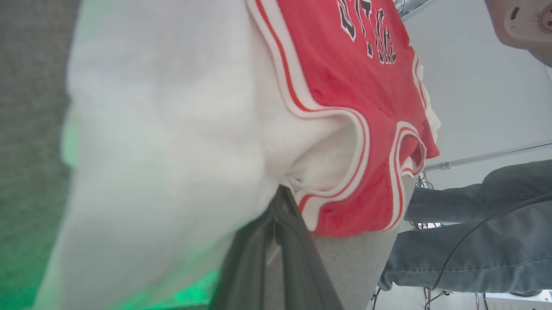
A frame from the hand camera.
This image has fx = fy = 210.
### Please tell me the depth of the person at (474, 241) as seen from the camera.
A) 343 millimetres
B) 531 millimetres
B

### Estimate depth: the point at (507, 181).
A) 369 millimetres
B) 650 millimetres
B

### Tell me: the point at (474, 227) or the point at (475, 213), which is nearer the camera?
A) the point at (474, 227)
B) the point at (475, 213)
A

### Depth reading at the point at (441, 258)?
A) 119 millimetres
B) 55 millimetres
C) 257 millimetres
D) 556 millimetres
D

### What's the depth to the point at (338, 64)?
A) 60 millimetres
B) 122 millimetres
B

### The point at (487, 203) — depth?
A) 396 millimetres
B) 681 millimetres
B

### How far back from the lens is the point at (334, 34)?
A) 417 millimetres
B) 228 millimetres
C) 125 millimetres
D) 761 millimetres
C

